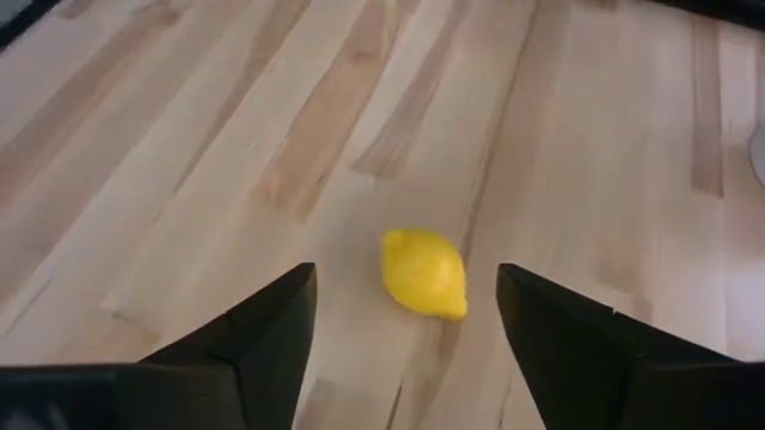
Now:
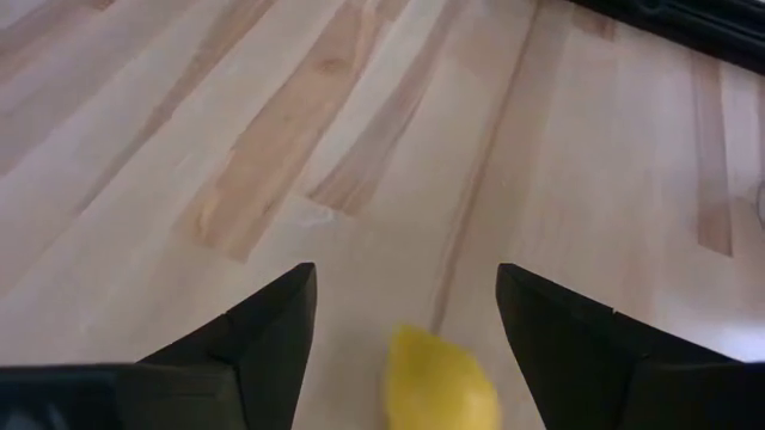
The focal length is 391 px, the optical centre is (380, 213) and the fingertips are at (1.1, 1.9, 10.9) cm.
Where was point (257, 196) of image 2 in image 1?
[312, 170]
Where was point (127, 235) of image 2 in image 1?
[215, 207]
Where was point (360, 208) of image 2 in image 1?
[396, 174]
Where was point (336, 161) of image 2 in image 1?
[373, 138]
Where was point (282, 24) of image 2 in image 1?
[317, 24]
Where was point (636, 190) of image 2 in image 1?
[633, 145]
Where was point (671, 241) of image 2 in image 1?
[665, 186]
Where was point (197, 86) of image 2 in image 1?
[255, 82]
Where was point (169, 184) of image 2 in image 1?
[242, 165]
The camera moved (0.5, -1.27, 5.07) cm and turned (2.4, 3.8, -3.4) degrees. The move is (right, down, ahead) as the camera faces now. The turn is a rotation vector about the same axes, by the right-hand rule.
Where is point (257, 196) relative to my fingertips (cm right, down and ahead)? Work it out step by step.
Match in image 1: (312, 170)
Lens distortion: small
With the camera's turn undone = (312, 170) rotated by (-2.4, -3.8, 3.4) degrees = (287, 181)
Shift in x = 287 - 257 = 30 px
Pixels from centre = 287 - 380 = -93 px
Depth = (focal length * move right - pixels from centre * move ahead) / shift = (391 * 0.5 - (-93) * 5.07) / 30 = (195.5 - (-471.51)) / 30 = 667.01 / 30 = 22.2 cm
Right of the camera = (x - centre x) * depth / focal length = (257 - 380) * 22.2 / 391 = -7.0 cm
Down from the camera = (y - centre y) * depth / focal length = (196 - 213) * 22.2 / 391 = -1.0 cm
Offset = (right, down, depth) - fingertips = (-7.0, -1.0, 22.2) - (1.1, 1.9, 10.9) = (-8.1, -2.9, 11.3) cm
Between the fingers? no
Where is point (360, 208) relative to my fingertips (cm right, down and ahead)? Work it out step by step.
Match in image 1: (396, 174)
Lens distortion: small
With the camera's turn undone = (396, 174) rotated by (-2.4, -3.8, 3.4) degrees = (372, 191)
Shift in y = 191 - 208 = -17 px
Pixels from centre = 191 - 213 = -22 px
Depth = (focal length * move down - pixels from centre * move ahead) / shift = (391 * (-1.27) - (-22) * 5.07) / (-17) = (-496.57 - (-111.54)) / (-17) = -385.03 / (-17) = 22.6 cm
Right of the camera = (x - centre x) * depth / focal length = (360 - 380) * 22.6 / 391 = -1.2 cm
Down from the camera = (y - centre y) * depth / focal length = (208 - 213) * 22.6 / 391 = -0.3 cm
Offset = (right, down, depth) - fingertips = (-1.2, -0.3, 22.6) - (1.1, 1.9, 10.9) = (-2.3, -2.2, 11.7) cm
Between the fingers? no
